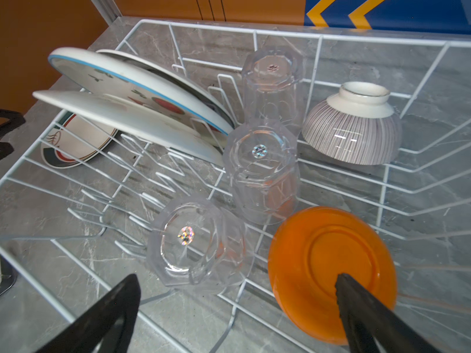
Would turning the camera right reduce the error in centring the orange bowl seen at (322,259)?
Yes.
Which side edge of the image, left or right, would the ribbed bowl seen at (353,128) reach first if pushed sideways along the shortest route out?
Right.
